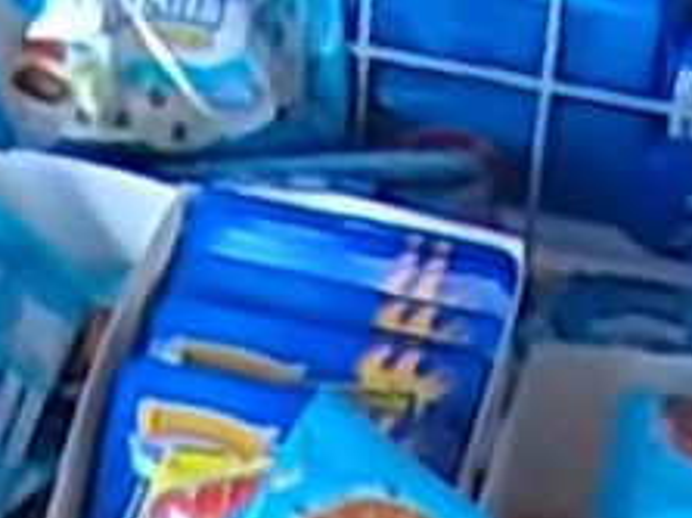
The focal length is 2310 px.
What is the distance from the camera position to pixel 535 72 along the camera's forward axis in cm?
76.7

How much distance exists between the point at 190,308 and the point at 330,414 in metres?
0.082

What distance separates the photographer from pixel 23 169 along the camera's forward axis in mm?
710

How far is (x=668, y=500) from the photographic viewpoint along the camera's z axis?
0.595m

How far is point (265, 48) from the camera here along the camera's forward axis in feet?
2.455

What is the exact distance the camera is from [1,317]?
676 millimetres

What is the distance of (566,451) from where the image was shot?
667 millimetres

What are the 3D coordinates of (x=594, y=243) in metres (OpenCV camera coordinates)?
(0.085, -0.005, 0.804)

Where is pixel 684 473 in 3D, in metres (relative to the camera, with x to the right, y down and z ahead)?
(0.086, 0.055, 0.596)

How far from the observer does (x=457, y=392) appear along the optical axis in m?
0.593

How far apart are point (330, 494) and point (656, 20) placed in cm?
25.8

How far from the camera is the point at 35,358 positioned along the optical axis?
680mm

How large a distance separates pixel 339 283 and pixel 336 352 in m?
0.019

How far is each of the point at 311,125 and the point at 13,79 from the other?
11.4 cm

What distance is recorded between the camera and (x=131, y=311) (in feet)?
2.025

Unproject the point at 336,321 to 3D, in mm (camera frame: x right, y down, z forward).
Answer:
(-3, 16, 614)
